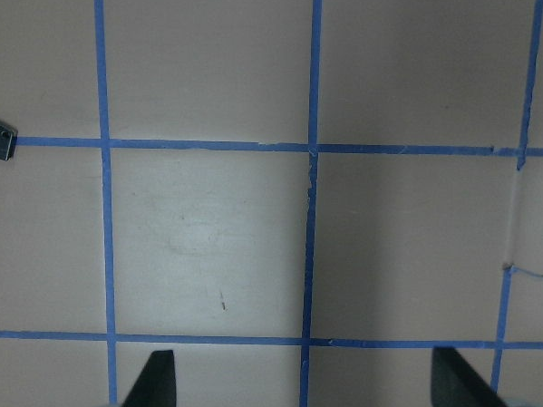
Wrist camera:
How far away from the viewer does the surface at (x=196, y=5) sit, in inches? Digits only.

18.2

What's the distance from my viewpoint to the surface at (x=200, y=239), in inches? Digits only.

19.7

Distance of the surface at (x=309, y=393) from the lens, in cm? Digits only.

53.2

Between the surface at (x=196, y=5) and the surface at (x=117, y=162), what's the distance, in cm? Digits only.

19.7

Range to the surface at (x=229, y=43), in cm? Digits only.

46.8

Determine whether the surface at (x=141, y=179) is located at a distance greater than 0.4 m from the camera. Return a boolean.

true

